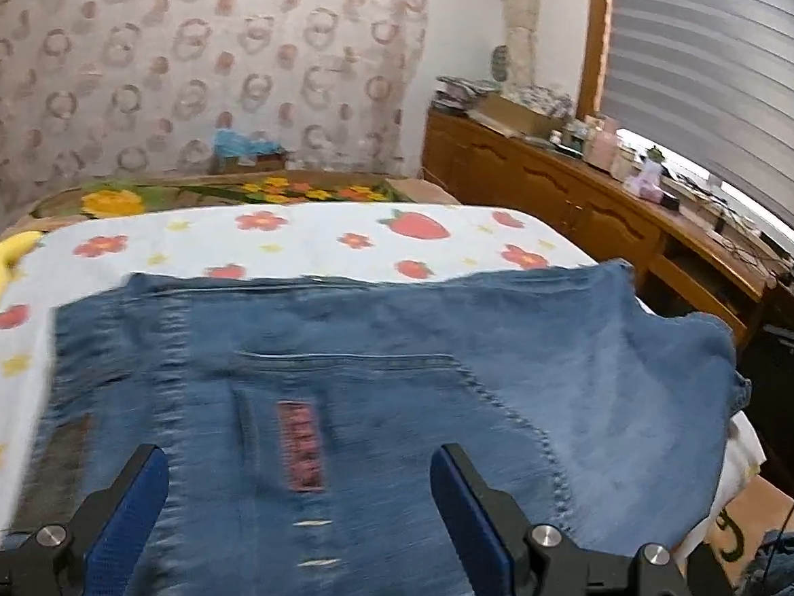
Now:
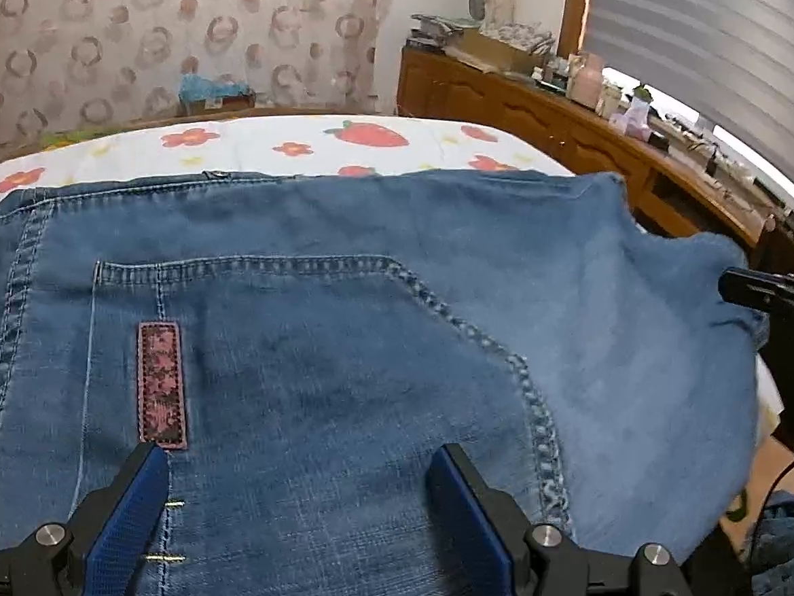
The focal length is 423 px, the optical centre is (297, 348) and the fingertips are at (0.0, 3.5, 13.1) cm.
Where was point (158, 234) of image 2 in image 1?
[276, 328]
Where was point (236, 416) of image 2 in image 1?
[359, 470]
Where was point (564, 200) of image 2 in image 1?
[580, 291]
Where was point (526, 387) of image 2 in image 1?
[547, 451]
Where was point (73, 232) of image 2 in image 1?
[208, 322]
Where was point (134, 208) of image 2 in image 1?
[254, 304]
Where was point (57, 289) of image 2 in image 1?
[205, 371]
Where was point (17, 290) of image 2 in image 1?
[171, 369]
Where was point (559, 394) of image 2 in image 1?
[570, 456]
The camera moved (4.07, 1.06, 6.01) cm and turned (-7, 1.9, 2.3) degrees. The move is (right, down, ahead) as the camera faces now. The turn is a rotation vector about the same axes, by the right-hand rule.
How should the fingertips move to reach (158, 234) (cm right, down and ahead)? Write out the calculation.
In image 1: (276, 328)
Lens distortion: too large to triangulate
Depth ≈ 17.1 cm
Right of the camera ≈ -6.0 cm
Down from the camera ≈ -4.9 cm
From the fingertips = (right, down, depth) − fingertips = (-6.0, -4.9, 17.1) − (0.0, 3.5, 13.1) = (-6.0, -8.4, 4.0) cm
Would the fingertips close on that exact spot? no
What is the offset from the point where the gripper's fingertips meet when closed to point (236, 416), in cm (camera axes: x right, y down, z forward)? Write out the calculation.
In image 1: (359, 470)
Lens distortion: small
Without the rotation = (359, 470) rotated by (7, -1.9, -2.3) degrees = (347, 413)
Parallax in x = 347 − 236 = 111 px
Pixels from centre = 347 − 297 = 50 px
Depth = (focal length × move right − pixels from centre × move ahead) / parallax = (423 × 4.07 − 50 × 6.01) / 111 = (1721.61 − 300.5) / 111 = 1421.11 / 111 = 12.8 cm
Right of the camera = (x − centre x) × depth / focal length = (236 − 297) × 12.8 / 423 = -1.8 cm
Down from the camera = (y − centre y) × depth / focal length = (416 − 348) × 12.8 / 423 = 2.1 cm
From the fingertips = (right, down, depth) − fingertips = (-1.8, 2.1, 12.8) − (0.0, 3.5, 13.1) = (-1.8, -1.4, -0.3) cm
Would the fingertips close on that exact spot? maybe
